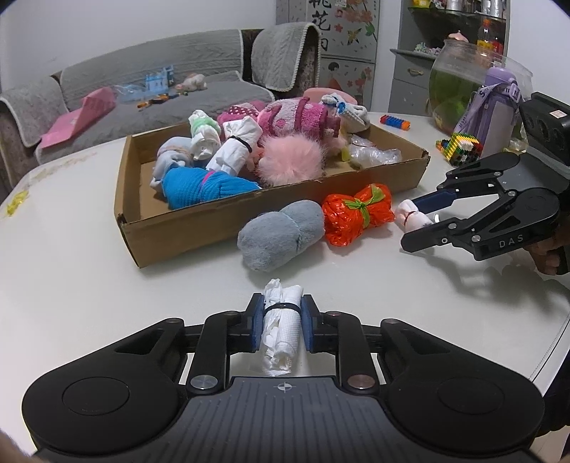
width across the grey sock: 3.4 cm
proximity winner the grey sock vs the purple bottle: The grey sock
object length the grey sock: 6.3 cm
